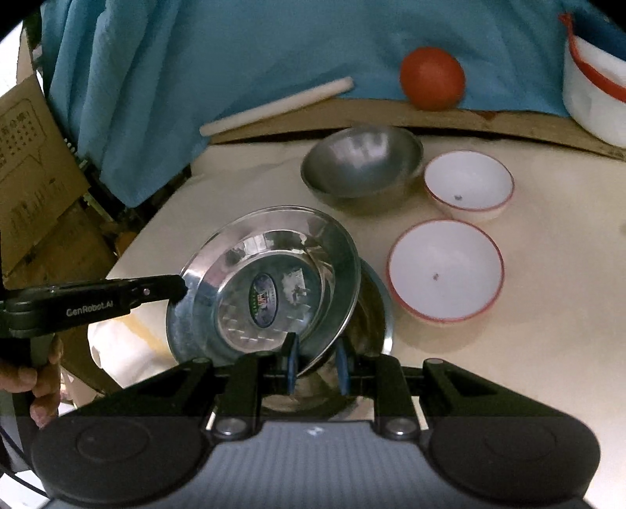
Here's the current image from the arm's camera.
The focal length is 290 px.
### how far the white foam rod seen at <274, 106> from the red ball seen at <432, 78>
209 millimeters.

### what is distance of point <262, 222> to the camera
204 millimeters.

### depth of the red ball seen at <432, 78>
220 millimeters.

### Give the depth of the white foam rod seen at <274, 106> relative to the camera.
337 millimeters.

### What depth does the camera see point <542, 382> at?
160 millimeters.

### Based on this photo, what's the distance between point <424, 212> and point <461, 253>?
73 millimeters.

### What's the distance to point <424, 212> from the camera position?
273 millimeters.

